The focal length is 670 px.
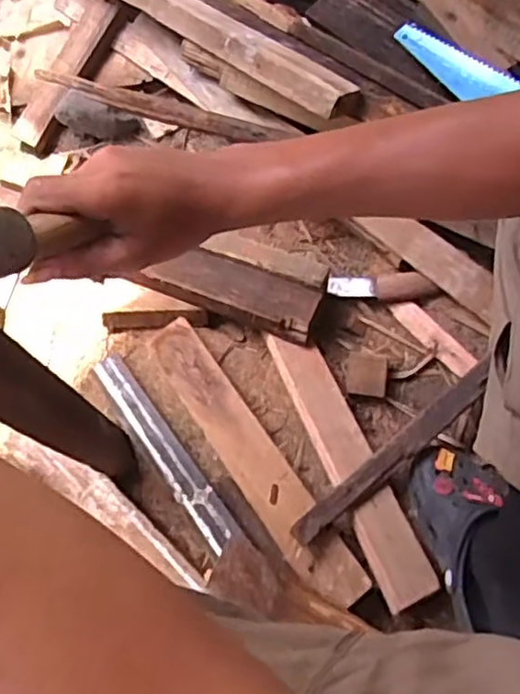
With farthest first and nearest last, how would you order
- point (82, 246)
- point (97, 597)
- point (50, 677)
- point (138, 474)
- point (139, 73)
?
point (139, 73) > point (138, 474) > point (82, 246) > point (97, 597) > point (50, 677)

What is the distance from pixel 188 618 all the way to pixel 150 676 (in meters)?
0.030

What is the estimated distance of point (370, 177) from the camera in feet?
1.290

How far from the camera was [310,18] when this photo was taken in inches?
36.94

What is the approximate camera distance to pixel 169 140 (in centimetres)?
107.1

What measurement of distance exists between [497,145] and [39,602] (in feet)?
1.069

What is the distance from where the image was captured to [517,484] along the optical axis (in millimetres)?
703

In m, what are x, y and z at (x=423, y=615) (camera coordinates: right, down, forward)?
(0.182, 0.287, 0.824)

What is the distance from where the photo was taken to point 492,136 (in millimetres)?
381

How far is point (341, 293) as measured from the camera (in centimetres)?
94.8

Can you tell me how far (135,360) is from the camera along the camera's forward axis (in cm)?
95.5

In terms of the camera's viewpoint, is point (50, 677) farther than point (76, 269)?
No

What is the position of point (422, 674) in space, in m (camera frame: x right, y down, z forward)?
(0.101, 0.195, 0.467)

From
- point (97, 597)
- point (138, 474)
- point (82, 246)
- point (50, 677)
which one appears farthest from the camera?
point (138, 474)

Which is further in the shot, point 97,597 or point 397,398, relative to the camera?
point 397,398

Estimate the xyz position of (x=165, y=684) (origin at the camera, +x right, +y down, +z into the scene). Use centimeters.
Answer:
(-2.6, 8.9, 20.7)

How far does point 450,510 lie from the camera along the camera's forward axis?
2.584ft

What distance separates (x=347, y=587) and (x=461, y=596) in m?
0.124

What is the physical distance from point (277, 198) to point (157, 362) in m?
0.571

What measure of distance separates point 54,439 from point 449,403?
455 millimetres

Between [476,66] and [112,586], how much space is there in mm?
815

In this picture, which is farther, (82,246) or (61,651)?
(82,246)

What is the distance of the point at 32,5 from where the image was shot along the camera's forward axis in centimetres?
113.2
